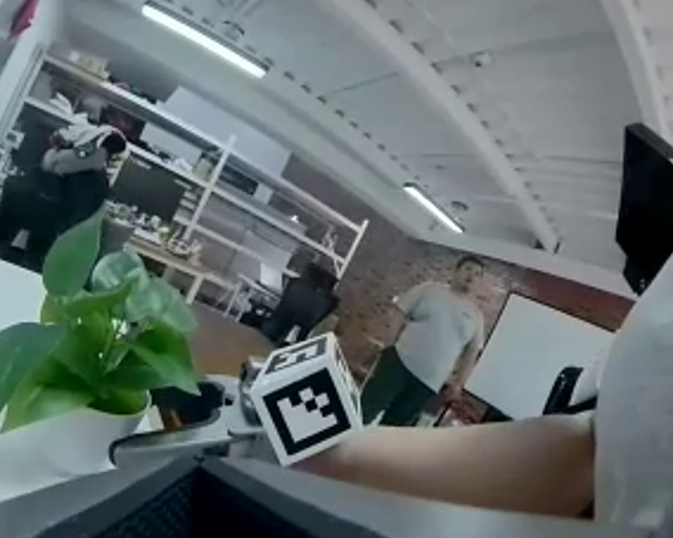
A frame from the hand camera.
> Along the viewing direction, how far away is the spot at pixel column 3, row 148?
Roughly 180.2 cm from the viewpoint.
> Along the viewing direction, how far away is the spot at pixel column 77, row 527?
Roughly 5.2 cm from the viewpoint.
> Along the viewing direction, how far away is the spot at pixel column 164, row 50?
Roughly 305.5 cm from the viewpoint.
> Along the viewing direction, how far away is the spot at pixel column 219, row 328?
Roughly 112.0 cm from the viewpoint.
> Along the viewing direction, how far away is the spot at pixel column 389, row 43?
Roughly 249.0 cm from the viewpoint.
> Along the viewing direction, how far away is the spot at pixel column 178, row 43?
Roughly 310.9 cm from the viewpoint.
